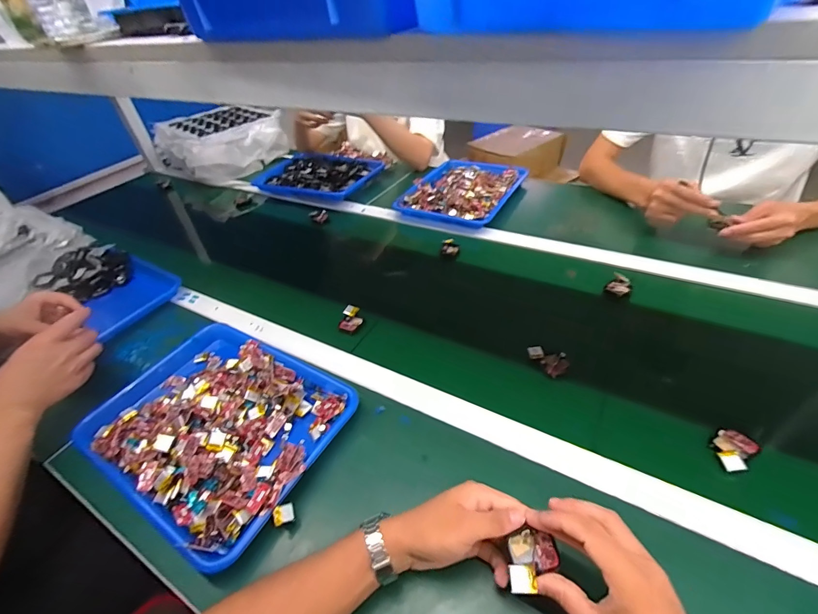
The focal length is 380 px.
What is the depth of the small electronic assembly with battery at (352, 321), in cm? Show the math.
Edge pixels: (356, 306), (347, 333)
Physical size ~ 4.9 cm
Size in pixels = sqrt((356 - 347)**2 + (333 - 306)**2) = 28 px
Depth = focal length * physical size / size in pixels = 380 * 4.9 / 28 = 66.5 cm
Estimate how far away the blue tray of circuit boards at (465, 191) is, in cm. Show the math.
Edge pixels: (392, 207), (527, 172)
Physical size ~ 35.6 cm
Size in pixels = sqrt((527 - 392)**2 + (207 - 172)**2) = 139 px
Depth = focal length * physical size / size in pixels = 380 * 35.6 / 139 = 97.3 cm
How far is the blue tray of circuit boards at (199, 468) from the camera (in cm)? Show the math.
Edge pixels: (177, 550), (345, 383)
Physical size ~ 32.5 cm
Size in pixels = sqrt((345 - 177)**2 + (550 - 383)**2) = 237 px
Depth = focal length * physical size / size in pixels = 380 * 32.5 / 237 = 52.1 cm
